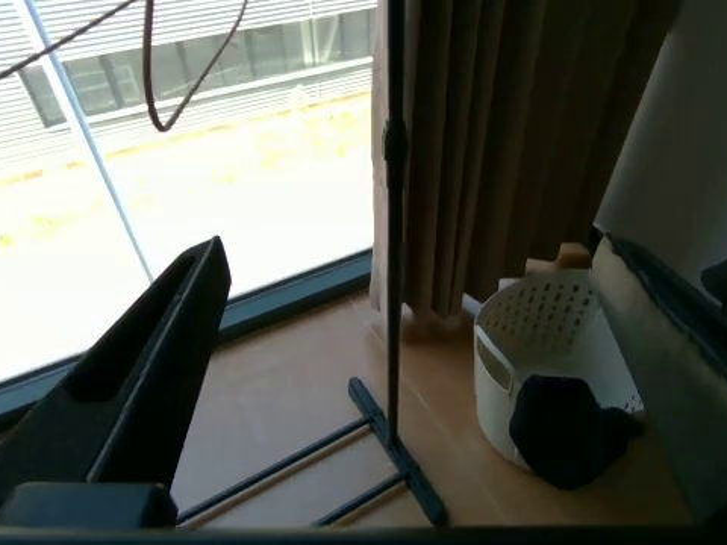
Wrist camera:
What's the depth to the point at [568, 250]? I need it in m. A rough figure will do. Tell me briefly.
Roughly 1.6 m.
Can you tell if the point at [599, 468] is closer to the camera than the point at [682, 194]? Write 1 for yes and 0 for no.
1
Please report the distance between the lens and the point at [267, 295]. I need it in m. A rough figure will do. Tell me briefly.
1.4 m.
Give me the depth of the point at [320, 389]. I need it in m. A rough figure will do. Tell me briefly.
Estimated at 1.2 m.
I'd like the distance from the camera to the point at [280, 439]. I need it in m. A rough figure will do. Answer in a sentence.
It's roughly 1.2 m from the lens.
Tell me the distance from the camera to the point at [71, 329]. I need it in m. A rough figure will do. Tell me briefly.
1.3 m.
